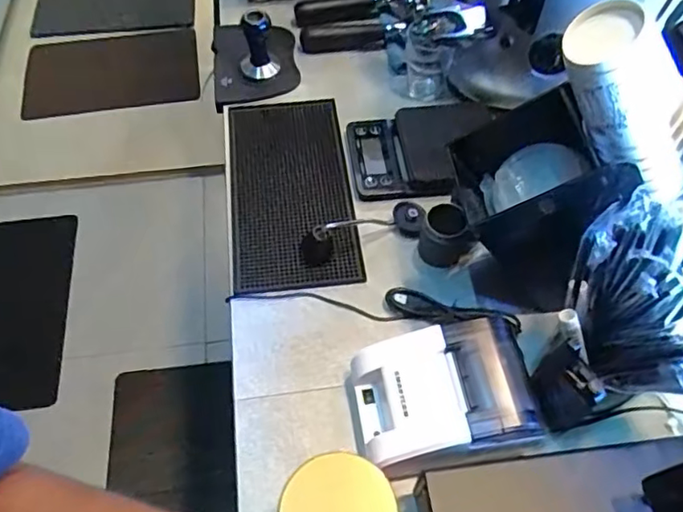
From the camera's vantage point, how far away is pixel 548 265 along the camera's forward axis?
0.633 m

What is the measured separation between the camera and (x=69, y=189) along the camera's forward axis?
1.812 m

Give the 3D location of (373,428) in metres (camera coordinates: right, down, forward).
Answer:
(0.029, 0.160, 0.544)

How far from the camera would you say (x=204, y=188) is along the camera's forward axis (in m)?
1.839

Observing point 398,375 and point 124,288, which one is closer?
point 398,375

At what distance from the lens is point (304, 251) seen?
67.9 cm

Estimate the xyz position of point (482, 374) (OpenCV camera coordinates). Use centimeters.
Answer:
(12.4, 10.5, 51.6)

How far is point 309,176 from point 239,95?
0.503 feet

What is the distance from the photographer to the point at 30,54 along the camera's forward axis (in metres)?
2.260

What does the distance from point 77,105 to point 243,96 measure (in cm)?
160.3

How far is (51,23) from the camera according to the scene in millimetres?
2265

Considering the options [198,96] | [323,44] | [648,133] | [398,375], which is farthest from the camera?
[198,96]

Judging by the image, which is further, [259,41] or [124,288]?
[124,288]

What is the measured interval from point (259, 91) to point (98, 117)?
1408mm

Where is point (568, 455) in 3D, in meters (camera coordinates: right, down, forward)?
(0.182, 0.160, 0.468)

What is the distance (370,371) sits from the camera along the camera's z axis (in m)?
0.545

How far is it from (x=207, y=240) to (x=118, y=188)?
0.334 m

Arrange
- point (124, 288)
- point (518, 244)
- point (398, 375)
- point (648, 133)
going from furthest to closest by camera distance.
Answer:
point (124, 288), point (518, 244), point (398, 375), point (648, 133)

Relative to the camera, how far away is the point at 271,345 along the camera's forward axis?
24.43 inches

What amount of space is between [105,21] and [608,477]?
2.461m

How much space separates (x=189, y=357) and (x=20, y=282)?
0.652 metres

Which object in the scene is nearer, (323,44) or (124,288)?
(323,44)

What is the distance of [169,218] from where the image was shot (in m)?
1.831
